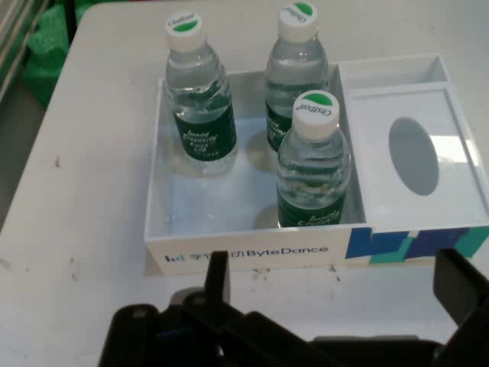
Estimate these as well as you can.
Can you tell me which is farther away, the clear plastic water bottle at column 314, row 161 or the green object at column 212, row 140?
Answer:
the green object
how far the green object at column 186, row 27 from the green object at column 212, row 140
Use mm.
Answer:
about 122 millimeters
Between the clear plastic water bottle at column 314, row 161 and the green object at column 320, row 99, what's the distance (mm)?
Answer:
about 50 millimeters
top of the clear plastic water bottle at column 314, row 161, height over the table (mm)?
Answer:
about 190 millimeters
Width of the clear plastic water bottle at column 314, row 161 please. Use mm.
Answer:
about 57 millimeters
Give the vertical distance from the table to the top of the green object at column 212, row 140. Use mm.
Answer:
about 94 millimeters
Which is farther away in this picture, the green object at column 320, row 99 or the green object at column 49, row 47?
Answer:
the green object at column 49, row 47
